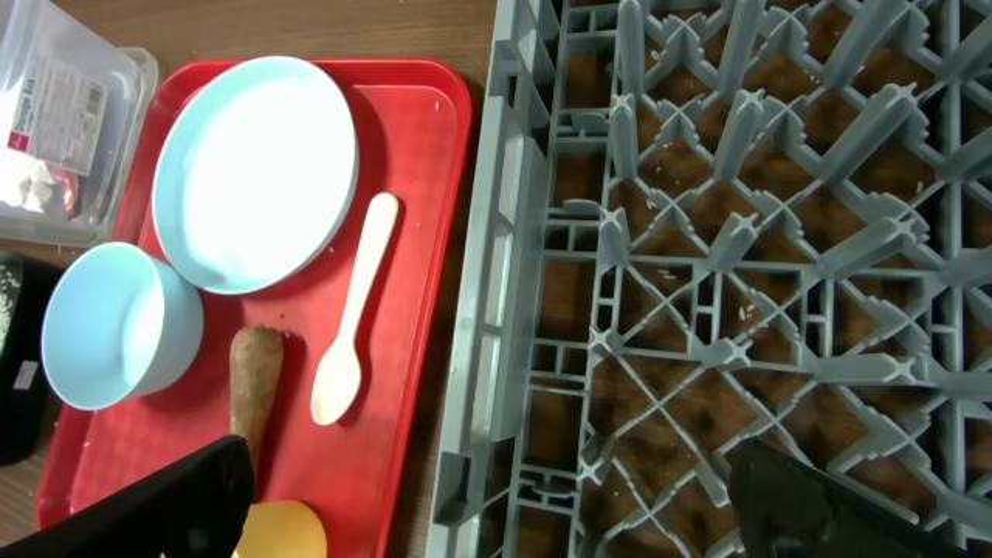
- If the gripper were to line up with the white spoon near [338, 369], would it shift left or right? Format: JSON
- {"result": "left"}
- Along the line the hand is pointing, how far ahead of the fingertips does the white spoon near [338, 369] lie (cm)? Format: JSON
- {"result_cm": 20.5}
